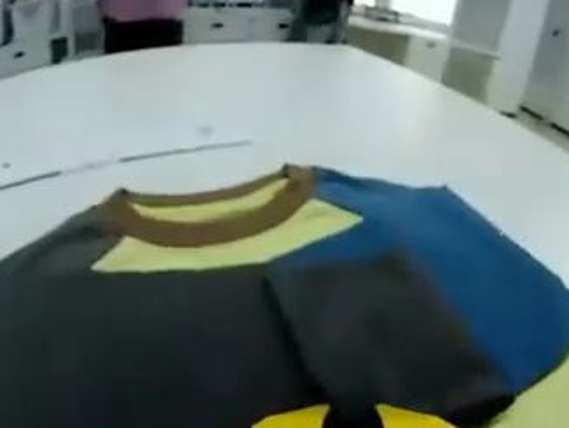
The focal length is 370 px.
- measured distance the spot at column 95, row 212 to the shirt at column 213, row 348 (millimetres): 131
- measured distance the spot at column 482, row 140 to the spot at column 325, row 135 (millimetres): 206
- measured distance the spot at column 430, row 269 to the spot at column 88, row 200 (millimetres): 225
